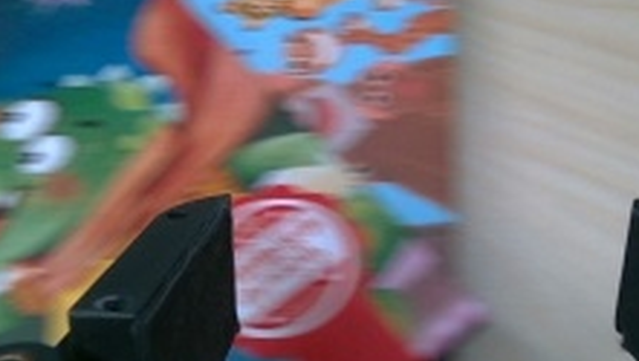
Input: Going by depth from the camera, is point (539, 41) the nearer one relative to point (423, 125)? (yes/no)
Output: no
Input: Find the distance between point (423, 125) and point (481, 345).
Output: approximately 2.2 inches
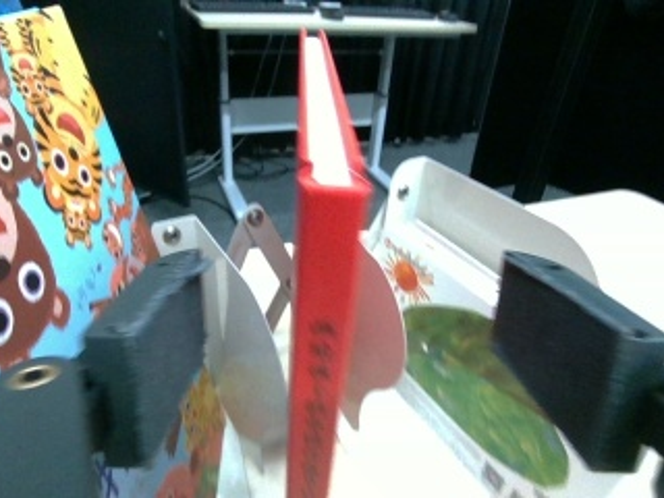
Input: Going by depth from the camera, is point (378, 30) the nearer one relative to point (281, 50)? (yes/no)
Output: yes
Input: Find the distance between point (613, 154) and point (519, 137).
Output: approximately 12.4 inches
